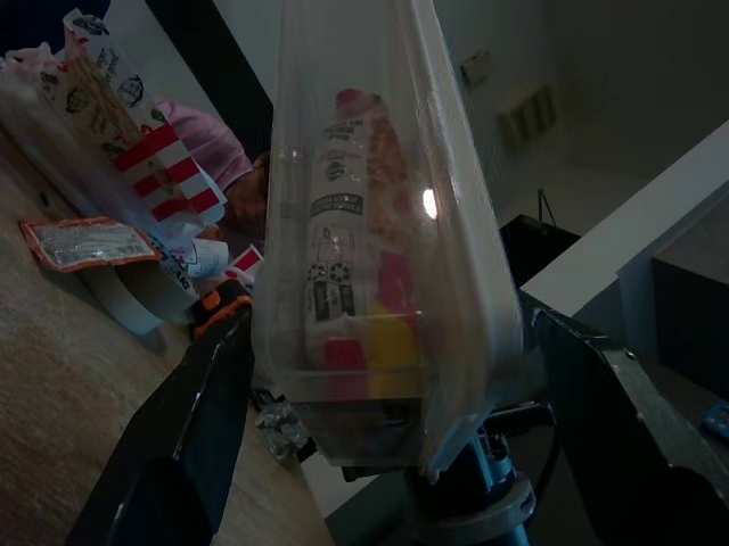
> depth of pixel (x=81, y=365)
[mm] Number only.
273
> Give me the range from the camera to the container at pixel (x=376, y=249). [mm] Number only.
108
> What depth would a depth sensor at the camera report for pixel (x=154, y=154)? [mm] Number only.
395
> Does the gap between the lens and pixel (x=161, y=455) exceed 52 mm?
yes
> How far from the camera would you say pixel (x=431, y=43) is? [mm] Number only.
128
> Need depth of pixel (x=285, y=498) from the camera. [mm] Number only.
490
